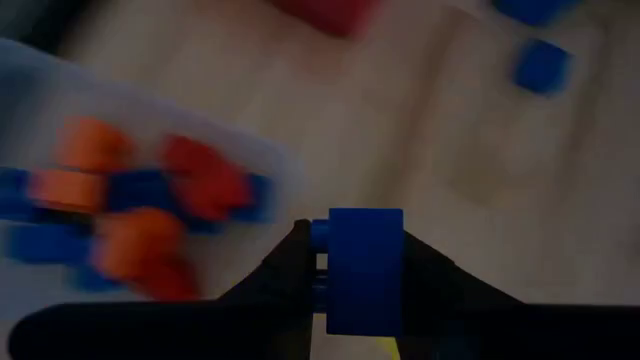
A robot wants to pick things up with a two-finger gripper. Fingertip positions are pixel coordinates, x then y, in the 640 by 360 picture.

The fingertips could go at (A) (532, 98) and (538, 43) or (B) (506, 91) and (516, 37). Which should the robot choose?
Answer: A

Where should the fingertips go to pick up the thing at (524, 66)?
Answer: [[503, 55], [564, 84]]

